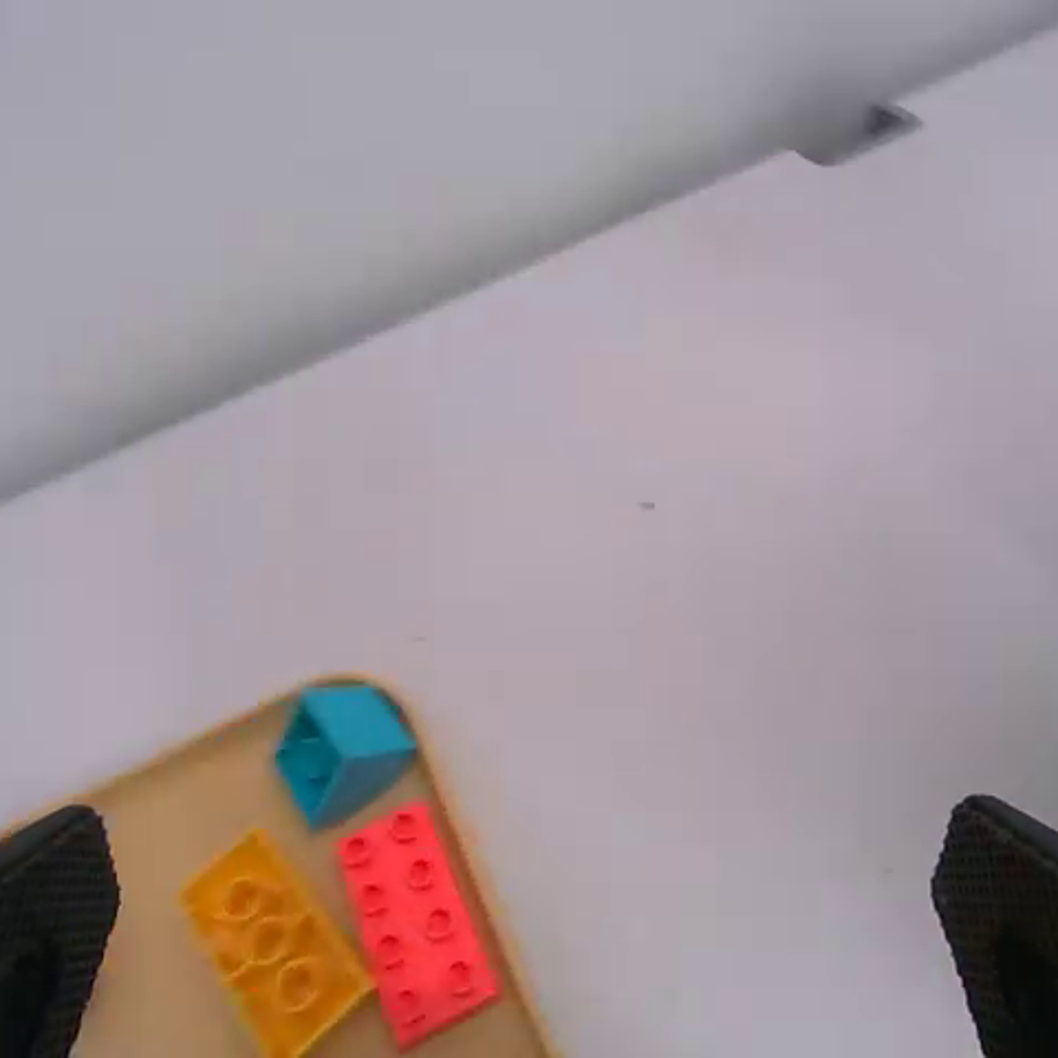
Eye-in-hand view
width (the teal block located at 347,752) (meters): 0.045
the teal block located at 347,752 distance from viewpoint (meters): 0.270
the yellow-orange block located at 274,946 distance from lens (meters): 0.246
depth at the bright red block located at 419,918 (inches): 10.0
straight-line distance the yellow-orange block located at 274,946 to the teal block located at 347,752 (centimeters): 5.8
